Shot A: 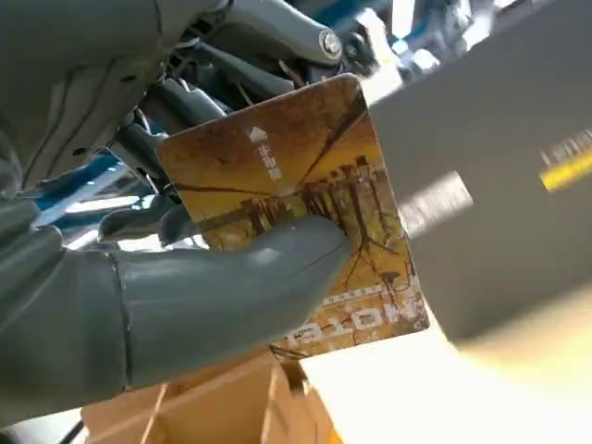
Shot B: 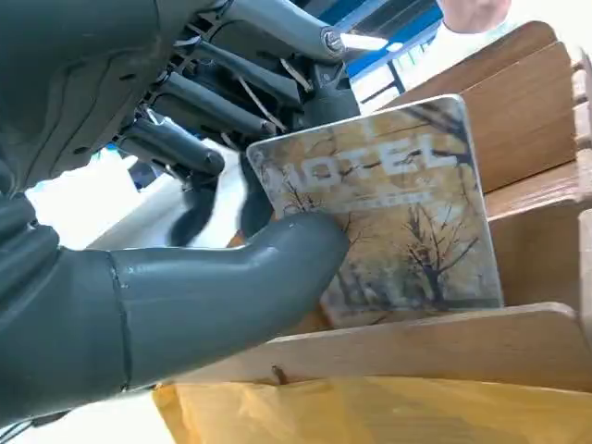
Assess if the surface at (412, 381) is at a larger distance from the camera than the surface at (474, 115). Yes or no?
No
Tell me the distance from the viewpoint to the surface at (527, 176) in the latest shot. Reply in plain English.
18.4 cm, roughly.
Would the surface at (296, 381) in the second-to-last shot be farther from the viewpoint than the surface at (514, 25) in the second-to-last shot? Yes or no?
No
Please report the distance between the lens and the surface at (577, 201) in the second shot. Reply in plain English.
Estimated at 8.8 cm.
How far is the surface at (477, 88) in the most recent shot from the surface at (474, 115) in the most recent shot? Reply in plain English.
They're about 1.2 cm apart.
